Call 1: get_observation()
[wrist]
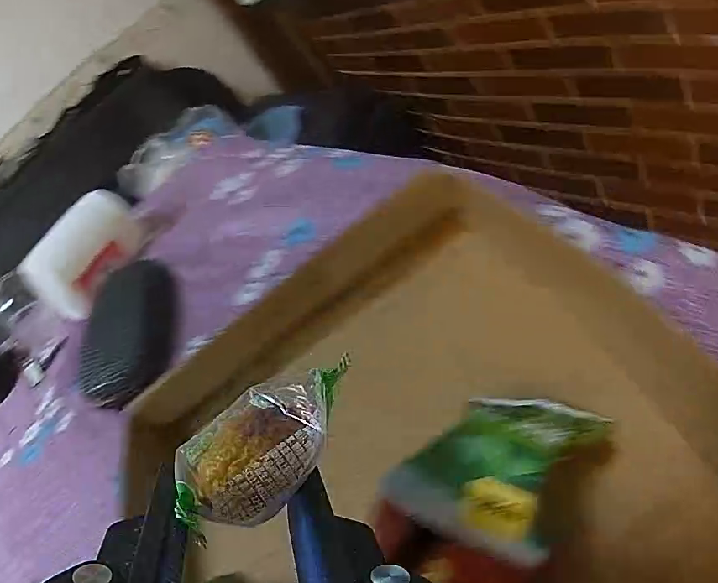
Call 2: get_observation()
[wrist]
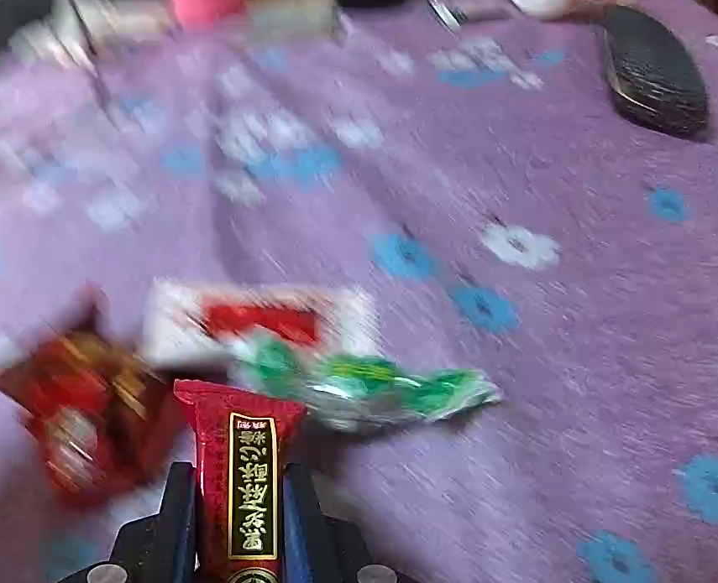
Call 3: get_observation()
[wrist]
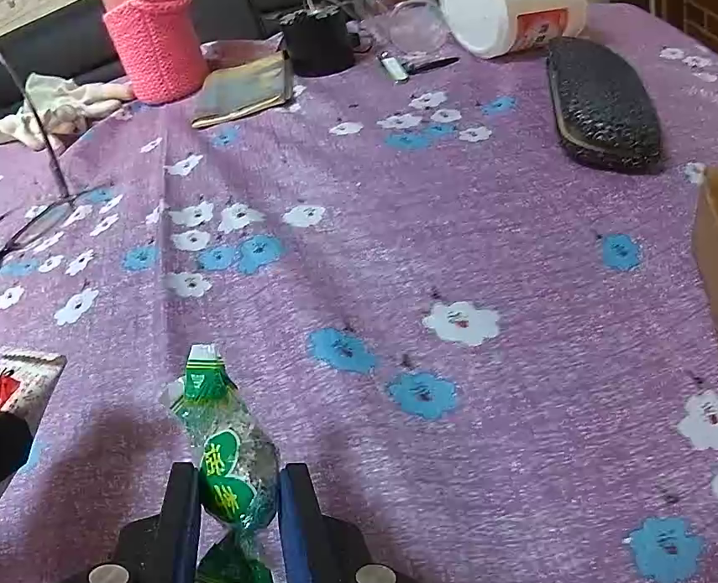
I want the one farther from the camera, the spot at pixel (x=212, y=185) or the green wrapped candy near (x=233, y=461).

the spot at pixel (x=212, y=185)

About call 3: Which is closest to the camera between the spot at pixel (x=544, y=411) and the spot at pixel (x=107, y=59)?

the spot at pixel (x=544, y=411)

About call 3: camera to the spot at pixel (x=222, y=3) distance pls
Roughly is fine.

47 inches

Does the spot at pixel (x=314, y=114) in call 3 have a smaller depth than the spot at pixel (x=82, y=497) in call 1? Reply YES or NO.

NO

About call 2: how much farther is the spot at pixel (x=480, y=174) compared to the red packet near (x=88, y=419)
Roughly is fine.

4 inches

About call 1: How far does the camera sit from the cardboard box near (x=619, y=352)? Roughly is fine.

7 inches

